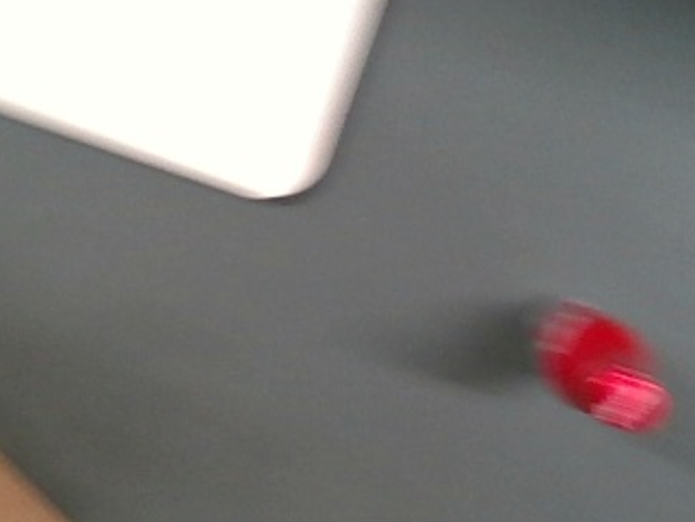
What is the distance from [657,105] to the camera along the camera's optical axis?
21.22 inches

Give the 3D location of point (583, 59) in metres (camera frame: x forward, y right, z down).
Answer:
(0.540, 0.148, -0.126)

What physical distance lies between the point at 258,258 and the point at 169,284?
0.216 ft

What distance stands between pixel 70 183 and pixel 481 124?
0.282 m

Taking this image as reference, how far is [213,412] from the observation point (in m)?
0.585

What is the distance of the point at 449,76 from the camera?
0.548 meters

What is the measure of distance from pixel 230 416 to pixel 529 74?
0.305 metres

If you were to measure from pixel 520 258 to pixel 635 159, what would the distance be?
9.5cm

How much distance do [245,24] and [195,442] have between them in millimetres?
289

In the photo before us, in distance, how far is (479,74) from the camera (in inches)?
21.51

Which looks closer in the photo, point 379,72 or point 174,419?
point 379,72

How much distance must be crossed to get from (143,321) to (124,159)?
113 millimetres

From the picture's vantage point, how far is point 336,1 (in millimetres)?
547

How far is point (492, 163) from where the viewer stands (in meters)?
0.551

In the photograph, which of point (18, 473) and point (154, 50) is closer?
point (154, 50)

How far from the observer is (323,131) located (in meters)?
0.557

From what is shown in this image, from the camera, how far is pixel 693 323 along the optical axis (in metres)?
0.549

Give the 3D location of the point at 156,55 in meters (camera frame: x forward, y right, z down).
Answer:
(0.561, -0.127, -0.136)

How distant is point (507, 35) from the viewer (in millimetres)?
542

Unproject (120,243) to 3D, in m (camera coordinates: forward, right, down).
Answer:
(0.580, -0.159, -0.012)
